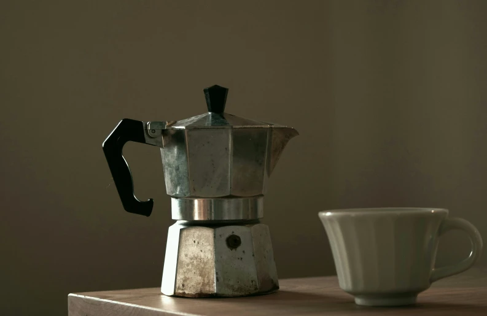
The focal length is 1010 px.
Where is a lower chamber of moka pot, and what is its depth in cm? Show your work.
Position in the image: (218, 259)
Endpoints: (164, 261), (272, 259)
Span in the image = √((272 − 164)² + (261 − 259)²) = 108 px
Actual span ≈ 8.6 cm
Distance from the camera = focal length × actual span / span in the image = 1010 × 8.6 / 108 = 80.4 cm
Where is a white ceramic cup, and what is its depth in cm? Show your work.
Position in the image: (392, 251)
Endpoints: (333, 254), (481, 248)
Span in the image = √((481 − 333)² + (254 − 248)²) = 148 px
Actual span ≈ 10.1 cm
Distance from the camera = focal length × actual span / span in the image = 1010 × 10.1 / 148 = 68.9 cm
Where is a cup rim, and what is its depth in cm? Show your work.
Position in the image: (383, 211)
Endpoints: (318, 213), (447, 210)
Span in the image = √((447 − 318)² + (213 − 210)²) = 129 px
Actual span ≈ 9.0 cm
Distance from the camera = focal length × actual span / span in the image = 1010 × 9.0 / 129 = 70.5 cm
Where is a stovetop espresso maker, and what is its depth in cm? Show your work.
Position in the image: (209, 197)
Endpoints: (204, 89), (233, 295)
Span in the image = √((233 − 204)² + (295 − 89)²) = 208 px
Actual span ≈ 16.7 cm
Distance from the camera = focal length × actual span / span in the image = 1010 × 16.7 / 208 = 81.1 cm
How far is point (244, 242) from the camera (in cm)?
80.9
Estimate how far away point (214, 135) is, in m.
0.802
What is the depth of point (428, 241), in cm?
69.1
